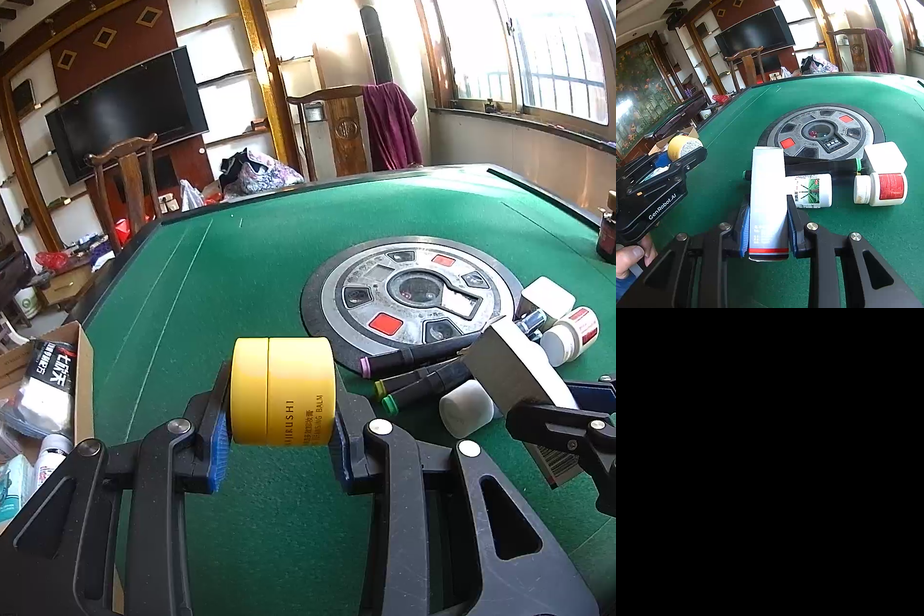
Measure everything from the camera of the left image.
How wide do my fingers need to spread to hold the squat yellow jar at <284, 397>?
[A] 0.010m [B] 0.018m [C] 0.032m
C

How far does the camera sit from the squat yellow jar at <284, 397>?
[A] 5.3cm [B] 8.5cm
B

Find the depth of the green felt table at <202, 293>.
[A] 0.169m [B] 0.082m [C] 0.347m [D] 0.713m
C

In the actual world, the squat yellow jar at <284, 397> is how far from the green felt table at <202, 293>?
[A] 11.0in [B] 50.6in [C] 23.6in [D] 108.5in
A

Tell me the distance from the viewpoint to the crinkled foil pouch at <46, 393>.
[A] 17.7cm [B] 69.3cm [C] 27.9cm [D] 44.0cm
A

